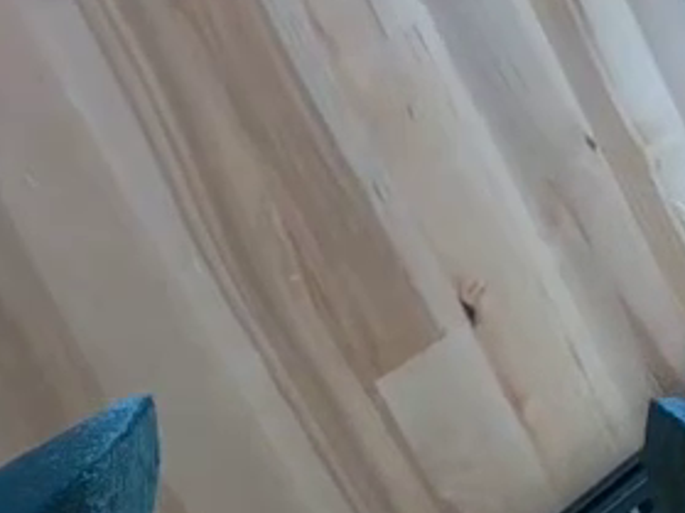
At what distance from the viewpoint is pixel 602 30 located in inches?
13.16

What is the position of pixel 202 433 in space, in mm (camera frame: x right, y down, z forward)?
(-48, 61, 270)

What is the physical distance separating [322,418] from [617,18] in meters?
0.205

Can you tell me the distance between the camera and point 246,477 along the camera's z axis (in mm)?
274

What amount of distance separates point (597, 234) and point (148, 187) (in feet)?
0.589

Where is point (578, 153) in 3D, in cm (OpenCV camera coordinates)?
(9.5, -4.1, 32.7)

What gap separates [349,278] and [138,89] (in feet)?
0.322

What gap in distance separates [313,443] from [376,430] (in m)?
0.025

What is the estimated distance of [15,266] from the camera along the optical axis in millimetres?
254

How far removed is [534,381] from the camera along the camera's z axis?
0.314 metres

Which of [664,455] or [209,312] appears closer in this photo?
[664,455]

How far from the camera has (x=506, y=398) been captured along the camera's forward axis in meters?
0.309

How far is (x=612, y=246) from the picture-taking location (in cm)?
32.9

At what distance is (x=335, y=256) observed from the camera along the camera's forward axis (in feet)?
0.952

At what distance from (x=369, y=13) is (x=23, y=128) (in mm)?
130

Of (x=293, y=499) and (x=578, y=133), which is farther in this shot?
(x=578, y=133)

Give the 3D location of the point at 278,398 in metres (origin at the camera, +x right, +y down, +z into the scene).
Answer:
(-0.023, 0.050, 0.280)

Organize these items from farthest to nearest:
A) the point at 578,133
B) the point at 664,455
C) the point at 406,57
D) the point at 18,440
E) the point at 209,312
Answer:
the point at 578,133, the point at 406,57, the point at 209,312, the point at 18,440, the point at 664,455

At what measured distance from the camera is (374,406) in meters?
0.291

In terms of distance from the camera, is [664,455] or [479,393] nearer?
[664,455]

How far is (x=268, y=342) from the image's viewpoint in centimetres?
28.0

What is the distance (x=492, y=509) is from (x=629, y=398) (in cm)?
7.6

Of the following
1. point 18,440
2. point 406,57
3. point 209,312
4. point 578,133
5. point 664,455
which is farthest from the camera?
point 578,133
